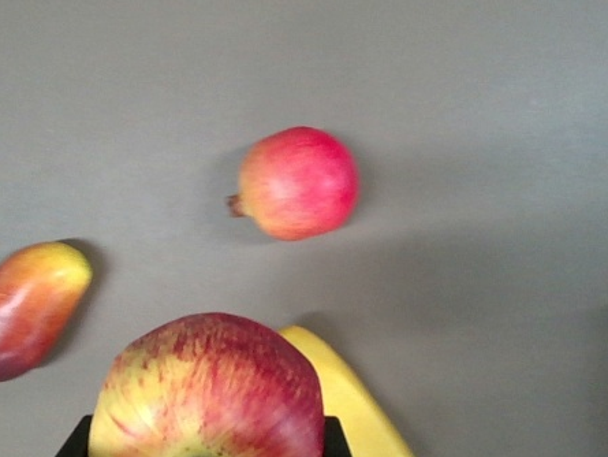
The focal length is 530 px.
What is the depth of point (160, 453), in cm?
12.5
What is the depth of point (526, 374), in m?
0.395
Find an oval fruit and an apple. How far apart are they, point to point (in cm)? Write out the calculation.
Oval fruit: pixel (17, 316), depth ≈ 36.2 cm
Apple: pixel (205, 435), depth ≈ 12.5 cm
Offset in the image plane ≈ 14.6 cm
Depth offset = 36.2 - 12.5 = 23.7 cm
Straight-line distance = √(offset in the image plane² + depth offset²) = √(14.6² + 23.7²) = 27.8 cm
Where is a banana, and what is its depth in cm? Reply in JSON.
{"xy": [379, 449], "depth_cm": 36.7}
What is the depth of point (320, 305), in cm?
40.1
